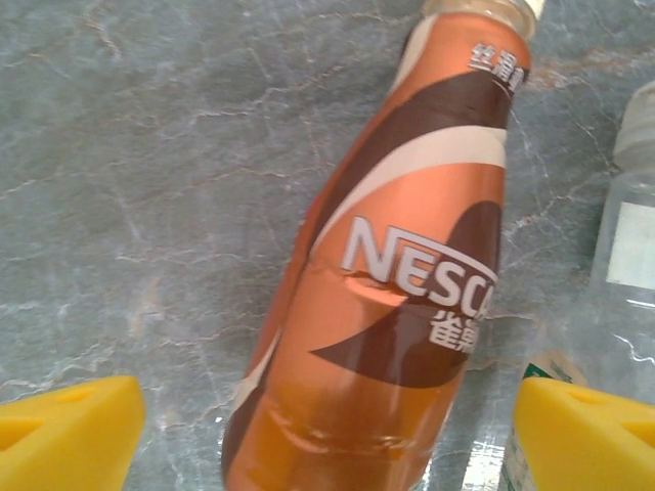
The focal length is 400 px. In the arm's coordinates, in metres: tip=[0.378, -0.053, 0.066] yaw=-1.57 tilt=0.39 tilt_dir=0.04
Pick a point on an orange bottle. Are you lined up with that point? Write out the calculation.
Orange bottle: at (355, 370)
Going straight down, the gripper lands at: (327, 395)
Gap right in the image ≈ 0.006 m
Gap up in the image ≈ 0.009 m
Image right, in the arm's axes = (cos(yaw), sin(yaw)) = (cos(-1.57), sin(-1.57)) = (0.001, -1.000)
Image up, in the arm's axes = (-sin(yaw), cos(yaw)) = (1.000, 0.001)
Move = gap right × image right + gap up × image up = 0.006 × (0.001, -1.000) + 0.009 × (1.000, 0.001) = (0.009, -0.006) m
Goal = tip + move = (0.378, -0.053) + (0.009, -0.006) = (0.387, -0.059) m
Length of the move = √(0.009² + (-0.006)²) = 0.011 m
Lined up (within 0.02 m)? 0.011 < 0.02, so yes
